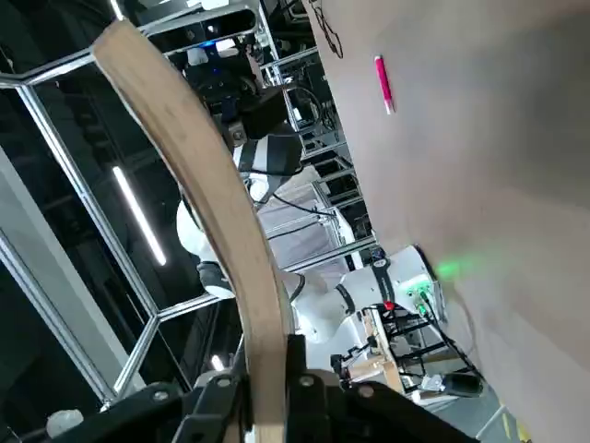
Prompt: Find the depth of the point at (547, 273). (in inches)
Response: 18.2 inches from the camera.

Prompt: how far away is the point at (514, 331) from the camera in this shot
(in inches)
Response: The camera is 23.8 inches from the point at (514, 331).

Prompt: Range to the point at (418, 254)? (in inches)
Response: It's about 38.3 inches away.

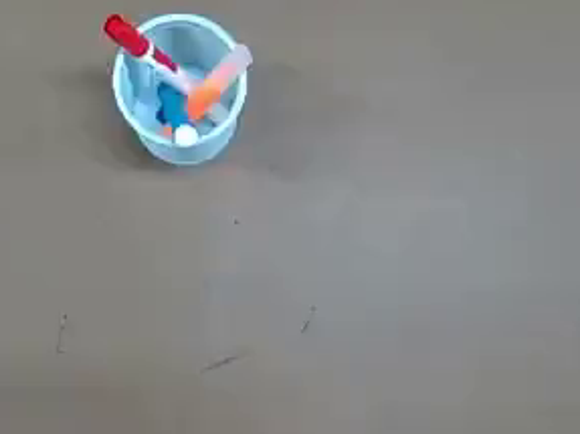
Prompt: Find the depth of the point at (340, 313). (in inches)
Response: 24.7 inches from the camera.

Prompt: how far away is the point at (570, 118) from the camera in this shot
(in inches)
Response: The camera is 25.9 inches from the point at (570, 118).

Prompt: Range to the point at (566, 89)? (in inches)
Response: It's about 26.0 inches away.

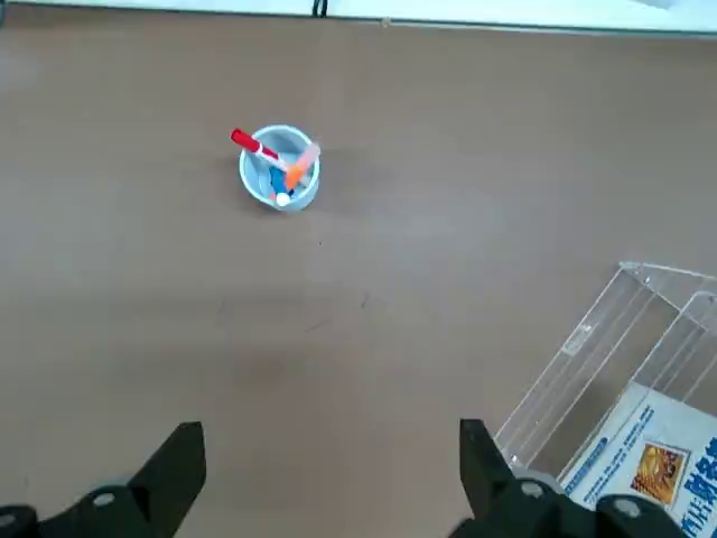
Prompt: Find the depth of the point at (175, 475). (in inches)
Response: 4.7 inches from the camera.

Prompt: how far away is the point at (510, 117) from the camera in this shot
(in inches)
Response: The camera is 23.4 inches from the point at (510, 117).

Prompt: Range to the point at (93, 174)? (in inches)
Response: It's about 22.9 inches away.

